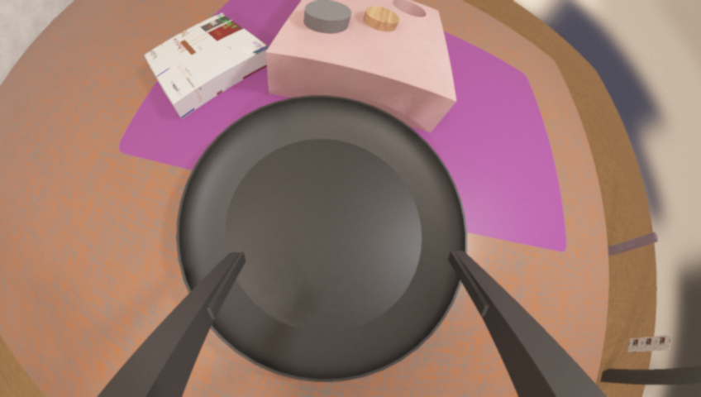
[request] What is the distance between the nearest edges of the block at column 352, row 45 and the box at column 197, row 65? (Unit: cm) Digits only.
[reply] 1.3
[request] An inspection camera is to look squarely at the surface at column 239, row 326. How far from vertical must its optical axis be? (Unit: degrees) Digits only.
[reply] 33
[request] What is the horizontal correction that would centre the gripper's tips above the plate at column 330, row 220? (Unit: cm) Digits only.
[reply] 2.9
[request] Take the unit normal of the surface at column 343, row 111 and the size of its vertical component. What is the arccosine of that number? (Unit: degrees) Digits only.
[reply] 44
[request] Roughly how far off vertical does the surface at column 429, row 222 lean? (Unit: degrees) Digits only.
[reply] 67
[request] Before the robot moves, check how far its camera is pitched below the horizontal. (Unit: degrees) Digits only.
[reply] 67
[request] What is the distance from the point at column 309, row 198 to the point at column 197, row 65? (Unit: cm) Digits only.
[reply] 16.8
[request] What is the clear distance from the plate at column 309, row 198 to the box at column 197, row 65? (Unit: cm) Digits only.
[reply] 6.1
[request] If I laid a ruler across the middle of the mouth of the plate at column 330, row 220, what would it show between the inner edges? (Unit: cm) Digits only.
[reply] 20.1
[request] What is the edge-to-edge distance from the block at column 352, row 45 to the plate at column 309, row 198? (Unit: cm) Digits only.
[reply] 1.1
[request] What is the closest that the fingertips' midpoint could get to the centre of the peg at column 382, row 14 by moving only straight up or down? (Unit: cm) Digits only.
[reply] 22.8
